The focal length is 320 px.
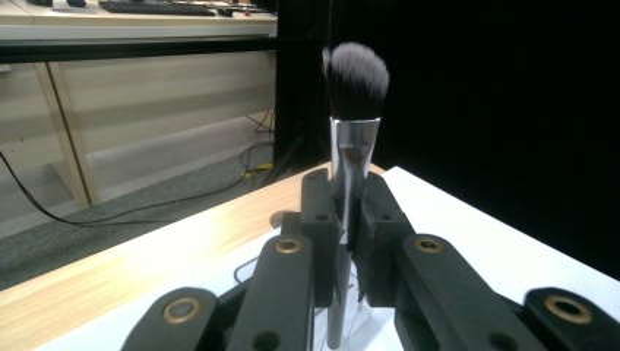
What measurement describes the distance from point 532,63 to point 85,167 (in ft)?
5.090

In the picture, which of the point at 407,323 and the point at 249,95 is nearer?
the point at 407,323

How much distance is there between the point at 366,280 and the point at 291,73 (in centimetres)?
132.6

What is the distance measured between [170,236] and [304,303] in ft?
1.284

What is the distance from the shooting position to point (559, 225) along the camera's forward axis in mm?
839

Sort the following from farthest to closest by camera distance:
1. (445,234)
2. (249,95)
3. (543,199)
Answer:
(249,95)
(543,199)
(445,234)

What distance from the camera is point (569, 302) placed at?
0.177ft

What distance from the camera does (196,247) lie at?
1.272 feet

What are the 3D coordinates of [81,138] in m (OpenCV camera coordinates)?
(-0.872, -0.143, 1.195)

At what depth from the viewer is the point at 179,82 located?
1384 millimetres

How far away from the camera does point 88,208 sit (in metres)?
1.333

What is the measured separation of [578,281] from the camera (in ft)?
1.297

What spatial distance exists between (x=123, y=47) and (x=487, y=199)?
1115 mm

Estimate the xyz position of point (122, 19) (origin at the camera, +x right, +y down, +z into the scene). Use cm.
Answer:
(-65.6, -54.3, 109.3)

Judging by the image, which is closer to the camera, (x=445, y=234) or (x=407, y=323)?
(x=407, y=323)

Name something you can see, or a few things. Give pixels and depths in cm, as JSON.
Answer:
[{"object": "makeup brush", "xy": [351, 139], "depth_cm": 7.8}]

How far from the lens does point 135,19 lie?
3.682ft

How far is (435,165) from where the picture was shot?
109.0 centimetres
